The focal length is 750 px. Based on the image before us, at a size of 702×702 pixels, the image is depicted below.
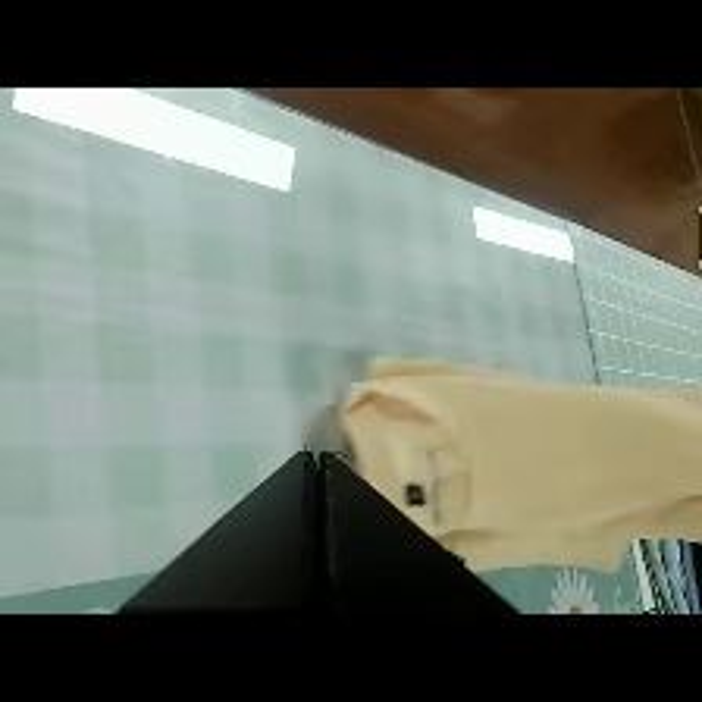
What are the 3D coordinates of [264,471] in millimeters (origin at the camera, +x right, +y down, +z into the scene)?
(-44, 77, 536)

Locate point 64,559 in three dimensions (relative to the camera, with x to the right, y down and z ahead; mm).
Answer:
(-145, 108, 415)

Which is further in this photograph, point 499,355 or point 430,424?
point 499,355

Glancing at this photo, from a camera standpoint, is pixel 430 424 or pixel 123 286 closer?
pixel 123 286

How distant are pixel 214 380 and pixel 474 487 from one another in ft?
0.753

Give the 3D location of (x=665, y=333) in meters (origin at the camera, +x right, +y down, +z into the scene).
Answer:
(0.545, -0.047, 1.209)

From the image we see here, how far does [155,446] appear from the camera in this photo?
47.5 cm

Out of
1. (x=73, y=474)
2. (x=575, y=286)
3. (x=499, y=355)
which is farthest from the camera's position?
(x=575, y=286)

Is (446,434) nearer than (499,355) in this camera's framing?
Yes

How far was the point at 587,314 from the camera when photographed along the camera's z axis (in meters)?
1.008

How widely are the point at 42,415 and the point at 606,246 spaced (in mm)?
921

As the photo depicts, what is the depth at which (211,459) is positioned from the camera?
0.504 m

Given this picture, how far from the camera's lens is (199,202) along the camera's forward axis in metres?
0.555

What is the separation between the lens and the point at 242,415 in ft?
1.749

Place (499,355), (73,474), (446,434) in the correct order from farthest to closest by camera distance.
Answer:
(499,355), (446,434), (73,474)

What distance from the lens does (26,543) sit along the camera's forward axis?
1.320 feet

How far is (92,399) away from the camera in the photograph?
0.452 meters

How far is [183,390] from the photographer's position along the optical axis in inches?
19.76

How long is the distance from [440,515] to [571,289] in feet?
1.655

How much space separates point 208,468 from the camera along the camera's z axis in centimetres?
50.0

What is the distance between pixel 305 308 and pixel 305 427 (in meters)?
0.099

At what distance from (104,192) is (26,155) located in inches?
2.11

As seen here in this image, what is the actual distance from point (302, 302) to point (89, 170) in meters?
0.194
